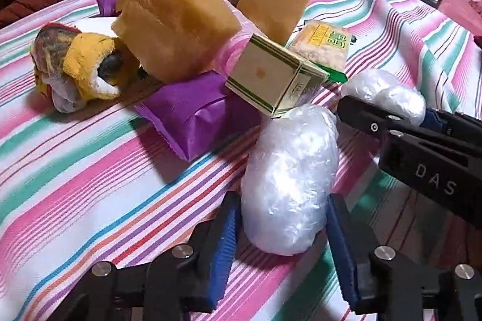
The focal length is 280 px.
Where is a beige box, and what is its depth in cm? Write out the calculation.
Location: (270, 78)
Opposite edges: (258, 109), (292, 53)
Size in pixels = √((292 − 258)² + (109 − 53)²) = 66 px
Actual size ≈ 3.1 cm
Depth = focal length × actual size / size in pixels = 280 × 3.1 / 66 = 13.2 cm
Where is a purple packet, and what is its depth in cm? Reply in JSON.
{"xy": [195, 111], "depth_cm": 12.6}
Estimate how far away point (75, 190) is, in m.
0.108
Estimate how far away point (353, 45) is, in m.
0.288
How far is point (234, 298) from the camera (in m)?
0.094
